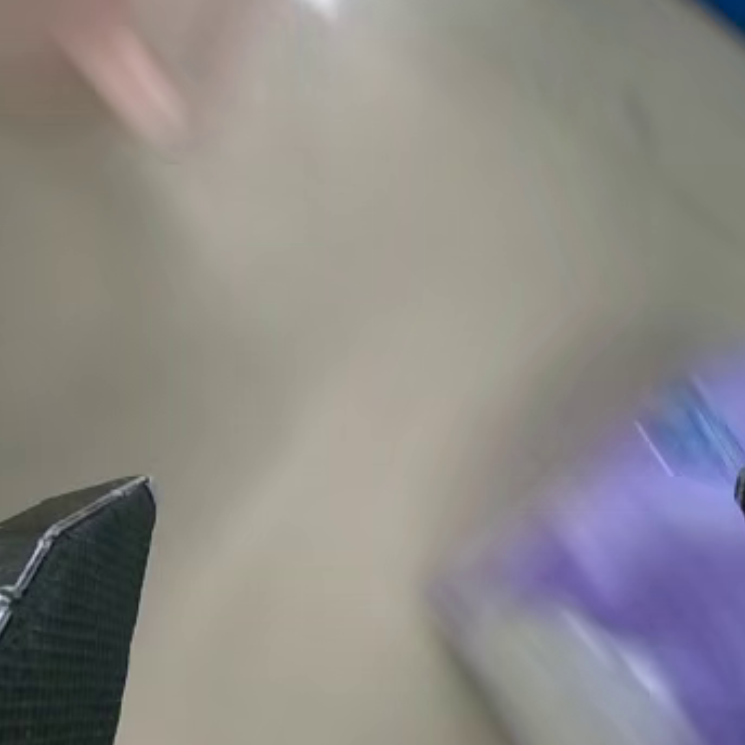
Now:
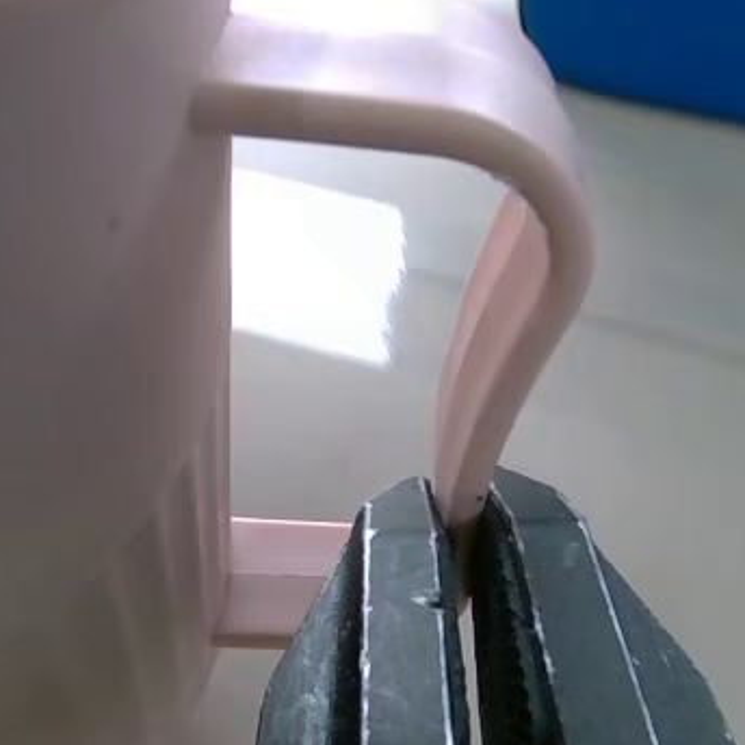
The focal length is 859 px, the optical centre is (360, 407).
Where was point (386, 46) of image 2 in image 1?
out of view
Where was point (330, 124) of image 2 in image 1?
out of view
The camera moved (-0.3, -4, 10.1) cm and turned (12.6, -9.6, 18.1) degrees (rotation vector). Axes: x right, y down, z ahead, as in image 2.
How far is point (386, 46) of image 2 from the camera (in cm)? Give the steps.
Match in image 1: out of view, so can't triangulate
Depth: about 6.5 cm
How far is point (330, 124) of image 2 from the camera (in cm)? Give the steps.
Match in image 1: out of view, so can't triangulate
Depth: about 6.2 cm
